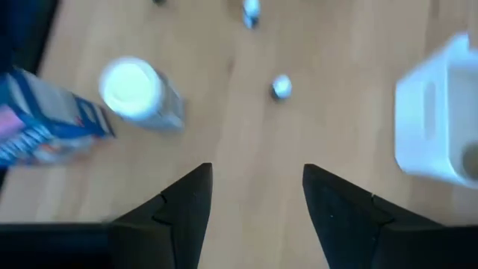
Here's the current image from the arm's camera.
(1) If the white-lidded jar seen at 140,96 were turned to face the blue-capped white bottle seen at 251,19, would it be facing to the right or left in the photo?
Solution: right
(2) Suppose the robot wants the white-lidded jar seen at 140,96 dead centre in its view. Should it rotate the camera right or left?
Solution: left
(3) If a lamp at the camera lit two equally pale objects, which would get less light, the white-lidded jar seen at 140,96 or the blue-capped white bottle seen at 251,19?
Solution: the blue-capped white bottle
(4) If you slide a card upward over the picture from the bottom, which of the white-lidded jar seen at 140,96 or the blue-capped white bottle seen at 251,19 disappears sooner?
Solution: the white-lidded jar
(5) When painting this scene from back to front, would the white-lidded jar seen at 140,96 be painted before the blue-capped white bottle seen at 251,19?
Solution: no
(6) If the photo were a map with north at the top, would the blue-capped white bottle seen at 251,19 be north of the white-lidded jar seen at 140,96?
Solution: yes
